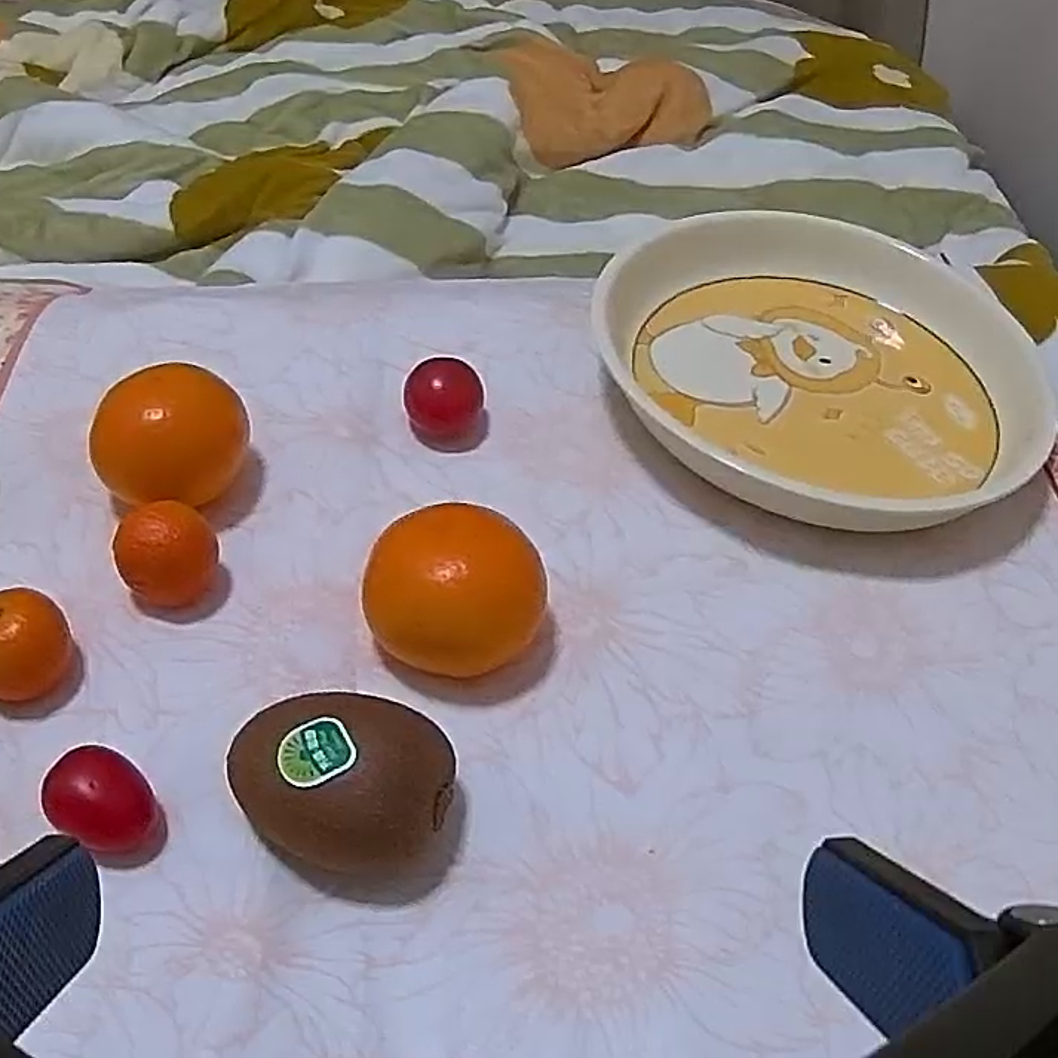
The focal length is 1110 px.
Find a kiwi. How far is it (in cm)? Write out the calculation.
Pixel: (340, 781)
Opposite edges: (228, 753), (450, 808)
Apparent size = sqrt((450 - 228)^2 + (808 - 753)^2) = 229 px
Physical size: about 6.3 cm
Depth = focal length * physical size / apparent size = 1110 * 6.3 / 229 = 30.5 cm
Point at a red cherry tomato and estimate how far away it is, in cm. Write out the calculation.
Pixel: (94, 794)
Opposite edges: (51, 769), (154, 832)
Apparent size = sqrt((154 - 51)^2 + (832 - 769)^2) = 121 px
Physical size: about 3.5 cm
Depth = focal length * physical size / apparent size = 1110 * 3.5 / 121 = 32.1 cm
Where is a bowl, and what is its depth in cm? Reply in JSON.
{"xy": [843, 379], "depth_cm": 45.6}
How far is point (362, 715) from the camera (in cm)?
30.2
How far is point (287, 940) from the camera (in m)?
0.298
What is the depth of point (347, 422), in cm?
43.9
